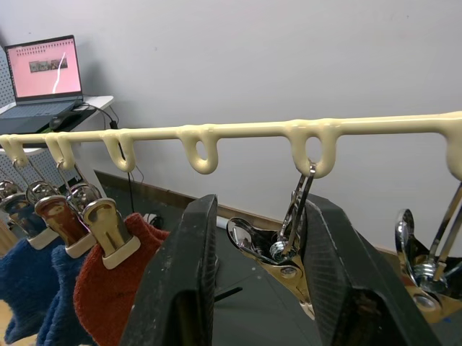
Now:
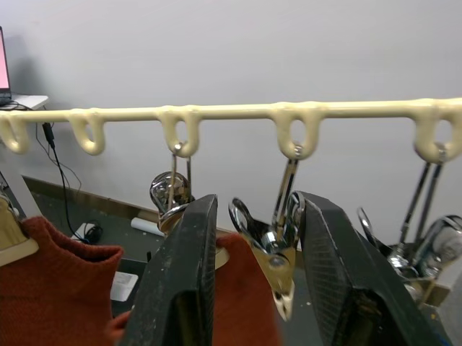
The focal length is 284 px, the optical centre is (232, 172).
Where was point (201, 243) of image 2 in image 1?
on the gripper
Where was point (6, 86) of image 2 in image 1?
[79, 89]
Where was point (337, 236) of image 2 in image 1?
on the gripper
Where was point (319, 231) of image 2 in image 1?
on the gripper
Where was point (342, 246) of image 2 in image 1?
on the gripper
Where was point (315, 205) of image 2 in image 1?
on the gripper
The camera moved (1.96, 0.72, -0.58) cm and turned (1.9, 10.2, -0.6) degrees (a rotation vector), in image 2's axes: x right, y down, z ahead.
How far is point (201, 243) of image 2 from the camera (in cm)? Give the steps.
Match in image 1: it moves with the camera, so can't triangulate
Depth by eye: about 7.0 cm
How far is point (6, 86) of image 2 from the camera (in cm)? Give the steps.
Match in image 1: (79, 89)
Lens distortion: too large to triangulate
Depth by eye: about 89.2 cm
